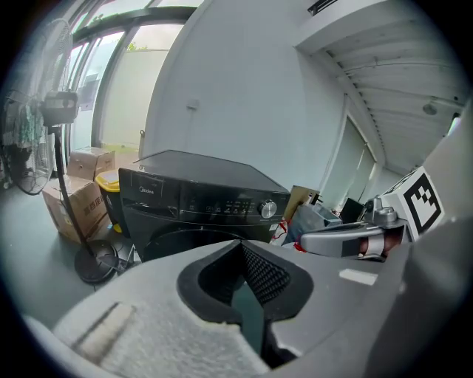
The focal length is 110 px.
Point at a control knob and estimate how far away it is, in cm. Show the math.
Position in the image: (267, 207)
Edge pixels: (260, 214), (275, 203)
Size in pixels = sqrt((275 - 260)^2 + (214 - 203)^2) = 19 px
True size: about 6.3 cm
Distance from the camera = focal length * true size / size in pixels = 110 * 6.3 / 19 = 36.5 cm
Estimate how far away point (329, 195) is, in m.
1.675
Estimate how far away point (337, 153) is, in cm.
134.3
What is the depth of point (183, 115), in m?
0.762
